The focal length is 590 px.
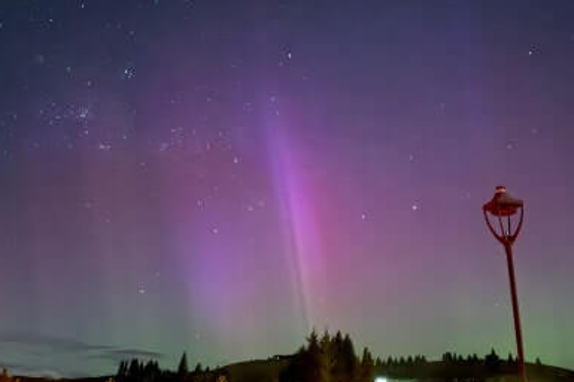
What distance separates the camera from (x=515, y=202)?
10961mm

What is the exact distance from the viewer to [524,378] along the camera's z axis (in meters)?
9.77

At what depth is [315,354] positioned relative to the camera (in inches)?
2650

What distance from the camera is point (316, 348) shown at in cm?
6771

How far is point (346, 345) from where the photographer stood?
235 feet

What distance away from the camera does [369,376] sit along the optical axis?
6713 cm

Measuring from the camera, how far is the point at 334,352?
68.2 meters
